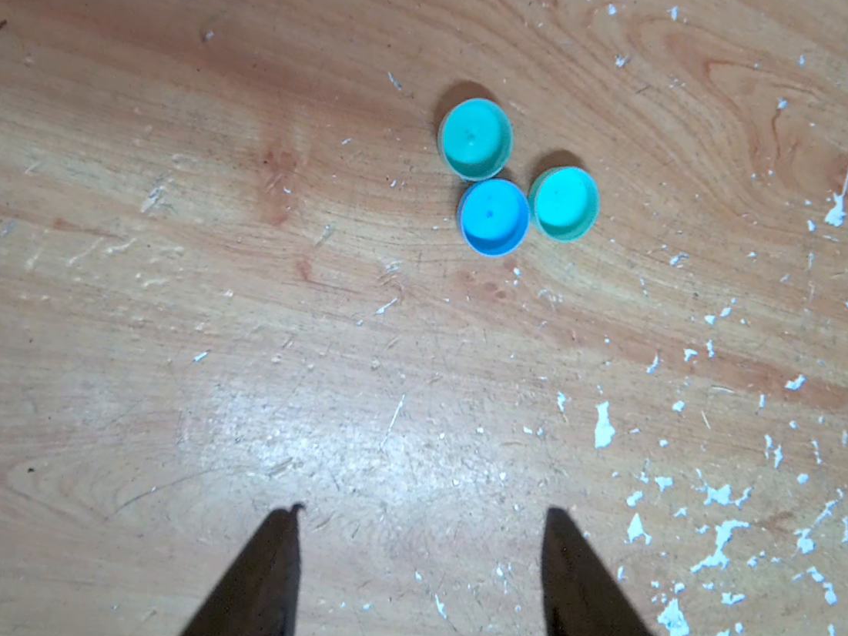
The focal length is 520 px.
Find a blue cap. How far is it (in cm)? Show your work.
Location: (492, 218)
Opposite edges: (467, 190), (520, 243)
Size in the image = sqrt((520 - 467)**2 + (243 - 190)**2) = 75 px
Physical size ~ 2.8 cm
Depth = focal length * physical size / size in the image = 520 * 2.8 / 75 = 19.4 cm
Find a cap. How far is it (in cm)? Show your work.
Location: (565, 203)
Opposite edges: (556, 168), (575, 240)
Size in the image = sqrt((575 - 556)**2 + (240 - 168)**2) = 74 px
Physical size ~ 2.8 cm
Depth = focal length * physical size / size in the image = 520 * 2.8 / 74 = 19.7 cm
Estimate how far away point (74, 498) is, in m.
0.178
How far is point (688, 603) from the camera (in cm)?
25.1
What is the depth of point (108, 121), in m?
0.161
